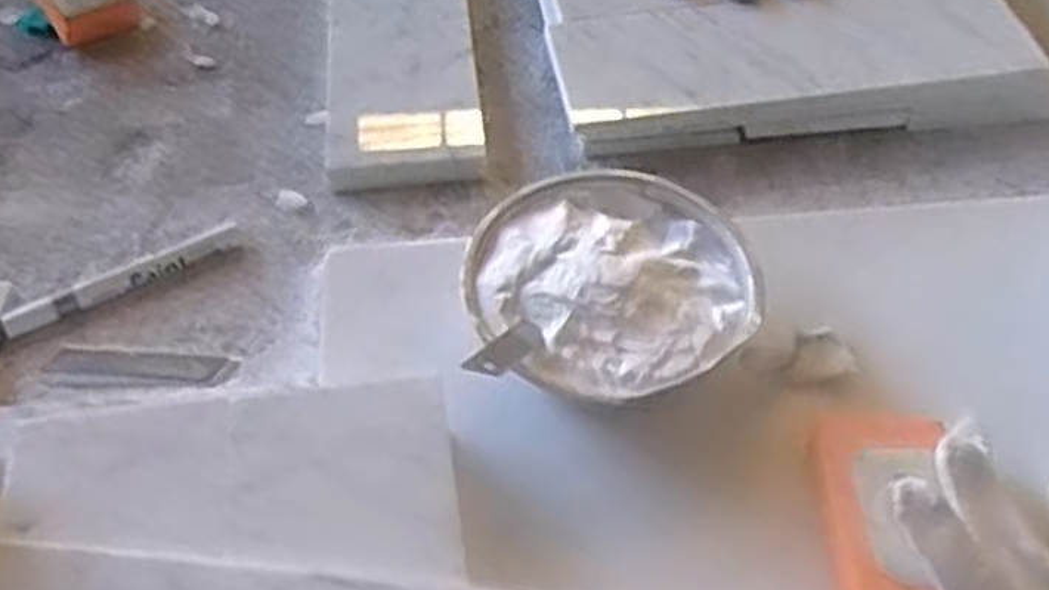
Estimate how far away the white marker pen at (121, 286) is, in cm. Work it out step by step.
Opposite edges: (0, 331), (241, 230)
Physical size parallel to the image plane: about 15.4 cm
Apparent size = sqrt((241 - 0)^2 + (331 - 230)^2) = 261 px
Focal length: about 1090 px
Distance = focal length * physical size / apparent size = 1090 * 15.4 / 261 = 64.3 cm
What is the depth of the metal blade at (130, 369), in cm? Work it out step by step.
Opposite edges: (44, 367), (240, 365)
Physical size parallel to the image plane: about 10.9 cm
Apparent size = sqrt((240 - 44)^2 + (367 - 365)^2) = 196 px
Distance = focal length * physical size / apparent size = 1090 * 10.9 / 196 = 60.6 cm
